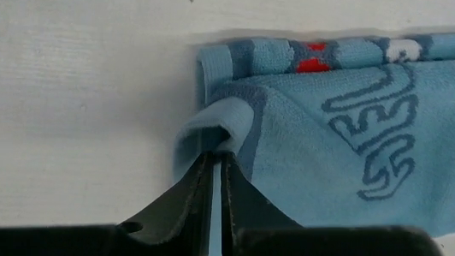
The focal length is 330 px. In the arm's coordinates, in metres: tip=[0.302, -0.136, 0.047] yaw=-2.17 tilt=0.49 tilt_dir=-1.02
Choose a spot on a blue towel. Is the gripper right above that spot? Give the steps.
Blue towel: at (371, 130)
Going straight down, the gripper lands at: (214, 144)
Gap right in the picture ≈ 0.091 m
Gap up in the picture ≈ -0.008 m, ignoring height (the point only appears above the landing spot because of the viewpoint)
Picture right, in the arm's axes = (cos(yaw), sin(yaw)) = (cos(-2.17), sin(-2.17)) = (-0.564, -0.826)
Picture up, in the arm's axes = (-sin(yaw), cos(yaw)) = (0.826, -0.564)
Move = gap right * picture right + gap up * picture up = 0.091 * (-0.564, -0.826) + (-0.008) * (0.826, -0.564) = (-0.058, -0.071) m
Target = tip + move = (0.302, -0.136) + (-0.058, -0.071) = (0.244, -0.207) m
Distance to move = sqrt((-0.058)^2 + (-0.071)^2) = 0.092 m
Lined up (within 0.02 m)? 0.092 >= 0.02, so no
